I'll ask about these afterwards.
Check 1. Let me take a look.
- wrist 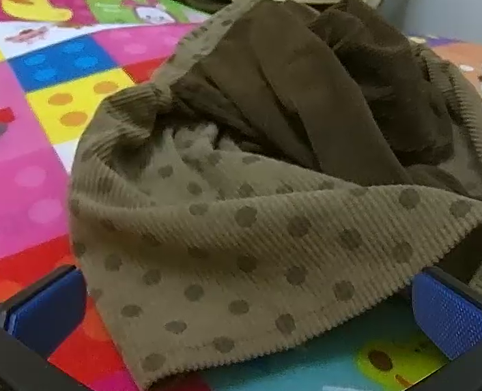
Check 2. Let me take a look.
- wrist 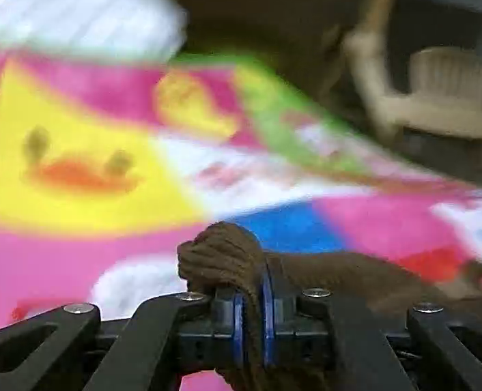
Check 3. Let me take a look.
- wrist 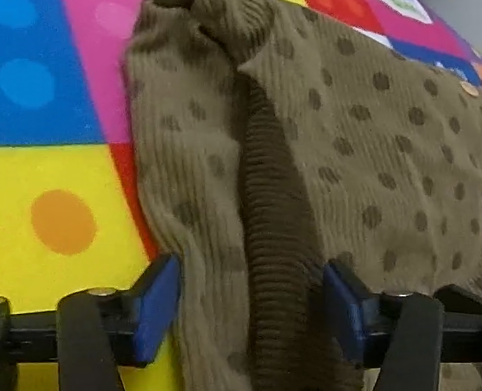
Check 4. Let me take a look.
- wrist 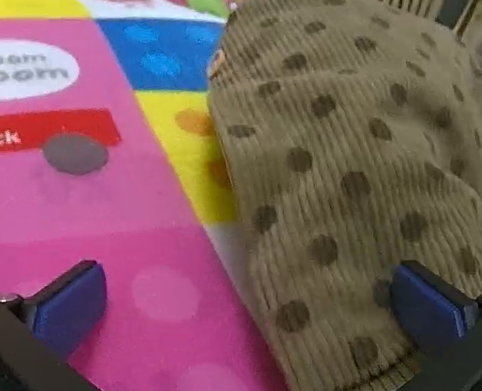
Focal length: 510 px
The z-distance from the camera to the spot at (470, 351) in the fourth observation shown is 0.078 m.
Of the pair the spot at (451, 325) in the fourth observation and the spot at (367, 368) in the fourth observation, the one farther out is the spot at (367, 368) in the fourth observation.
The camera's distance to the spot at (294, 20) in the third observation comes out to 0.209 m.
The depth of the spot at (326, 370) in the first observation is 0.227 m.
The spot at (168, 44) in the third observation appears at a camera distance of 0.198 m.
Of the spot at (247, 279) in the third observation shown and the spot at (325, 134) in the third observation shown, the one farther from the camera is the spot at (325, 134) in the third observation shown.
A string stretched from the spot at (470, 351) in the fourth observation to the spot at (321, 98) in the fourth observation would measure 0.108 m.
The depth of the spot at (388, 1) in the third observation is 0.403 m.
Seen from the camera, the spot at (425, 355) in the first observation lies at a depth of 0.232 m.
